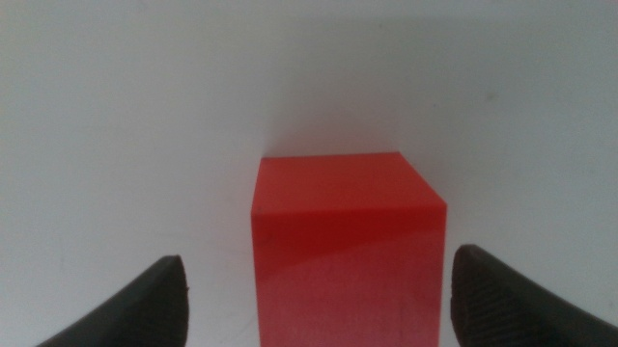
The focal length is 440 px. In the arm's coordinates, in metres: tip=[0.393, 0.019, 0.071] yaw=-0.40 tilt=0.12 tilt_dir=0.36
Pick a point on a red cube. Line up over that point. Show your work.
Red cube: at (349, 246)
Where the gripper would land: (323, 286)
Gap right in the image ≈ 0.007 m
Gap up in the image ≈ 0.011 m
Image right, in the arm's axes = (cos(yaw), sin(yaw)) = (cos(-0.40), sin(-0.40)) = (0.921, -0.389)
Image up, in the arm's axes = (-sin(yaw), cos(yaw)) = (0.389, 0.921)
Move = gap right * image right + gap up * image up = 0.007 * (0.921, -0.389) + 0.011 * (0.389, 0.921) = (0.011, 0.007) m
Target = tip + move = (0.393, 0.019) + (0.011, 0.007) = (0.404, 0.026) m
Distance to move = sqrt(0.011^2 + 0.007^2) = 0.013 m
Lined up before the move (within 0.02 m)? 0.013 < 0.02, so yes
